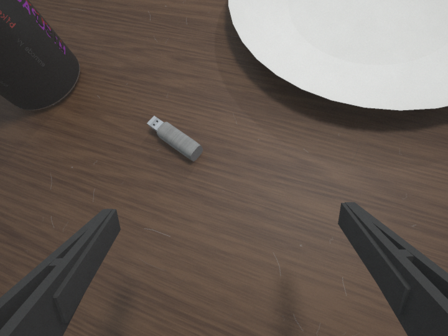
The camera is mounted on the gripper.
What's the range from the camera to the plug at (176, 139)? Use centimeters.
It's about 19.3 cm away.
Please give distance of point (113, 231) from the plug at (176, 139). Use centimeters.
Best guess: 10.6 cm.
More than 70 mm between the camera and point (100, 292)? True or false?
true
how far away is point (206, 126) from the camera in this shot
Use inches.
It's roughly 8.2 in from the lens.
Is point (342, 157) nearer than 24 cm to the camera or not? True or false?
true
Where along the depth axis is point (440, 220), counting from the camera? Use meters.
It's about 0.163 m away.
